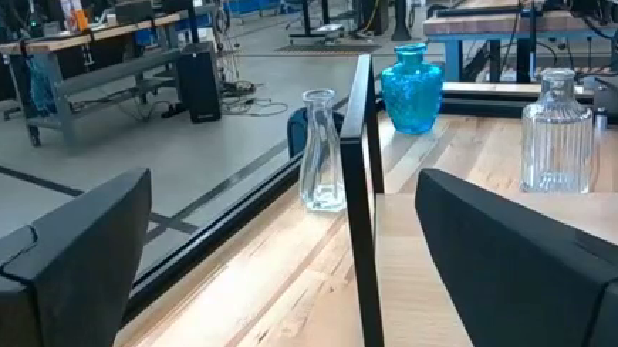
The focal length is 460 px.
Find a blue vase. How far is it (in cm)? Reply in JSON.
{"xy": [414, 77], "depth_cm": 65.5}
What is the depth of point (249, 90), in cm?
430.3
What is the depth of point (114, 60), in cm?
378.7
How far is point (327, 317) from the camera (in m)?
0.356
